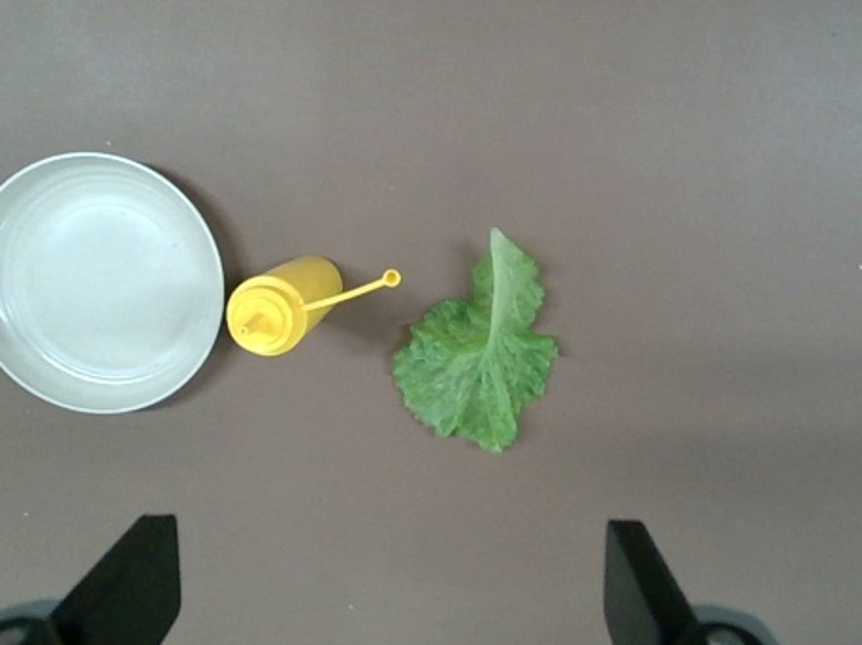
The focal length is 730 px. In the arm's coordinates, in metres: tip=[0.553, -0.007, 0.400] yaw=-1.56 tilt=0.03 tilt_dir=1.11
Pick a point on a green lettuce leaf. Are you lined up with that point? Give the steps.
Green lettuce leaf: pixel (480, 354)
Where the gripper would land: (443, 297)
Error right in the image ≈ 0.028 m
Error up in the image ≈ -0.039 m
Image right, in the arm's axes = (cos(yaw), sin(yaw)) = (cos(-1.56), sin(-1.56)) = (0.011, -1.000)
Image up, in the arm's axes = (-sin(yaw), cos(yaw)) = (1.000, 0.011)
Move = error right × image right + error up × image up = 0.028 × (0.011, -1.000) + (-0.039) × (1.000, 0.011) = (-0.039, -0.028) m
Target = tip + move = (0.553, -0.007) + (-0.039, -0.028) = (0.514, -0.035) m
Distance to move = √((-0.039)² + (-0.028)²) = 0.048 m
Lined up (within 0.02 m)? 0.048 ≥ 0.02, so no
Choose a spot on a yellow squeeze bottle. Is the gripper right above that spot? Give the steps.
Yellow squeeze bottle: pixel (277, 311)
Where the gripper would land: (443, 297)
Error right in the image ≈ -0.091 m
Error up in the image ≈ 0.013 m
Image right, in the arm's axes = (cos(yaw), sin(yaw)) = (cos(-1.56), sin(-1.56)) = (0.011, -1.000)
Image up, in the arm's axes = (-sin(yaw), cos(yaw)) = (1.000, 0.011)
Move = error right × image right + error up × image up = -0.091 × (0.011, -1.000) + 0.013 × (1.000, 0.011) = (0.012, 0.091) m
Target = tip + move = (0.553, -0.007) + (0.012, 0.091) = (0.565, 0.084) m
Distance to move = √(0.012² + 0.091²) = 0.092 m
Lined up (within 0.02 m)? 0.092 ≥ 0.02, so no
